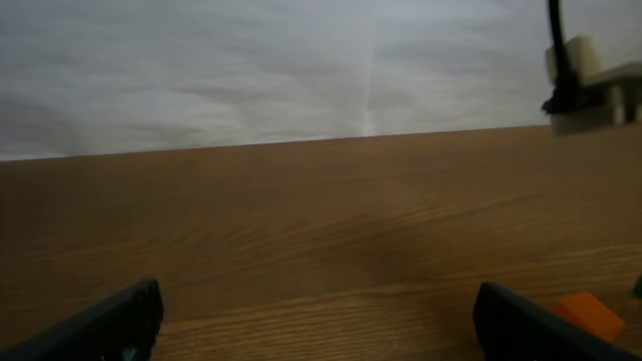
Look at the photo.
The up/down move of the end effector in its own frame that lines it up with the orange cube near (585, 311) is 10.3 centimetres down.
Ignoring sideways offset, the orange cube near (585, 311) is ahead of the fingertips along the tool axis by 9.3 centimetres.
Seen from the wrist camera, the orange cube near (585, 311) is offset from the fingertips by 18.3 centimetres right.
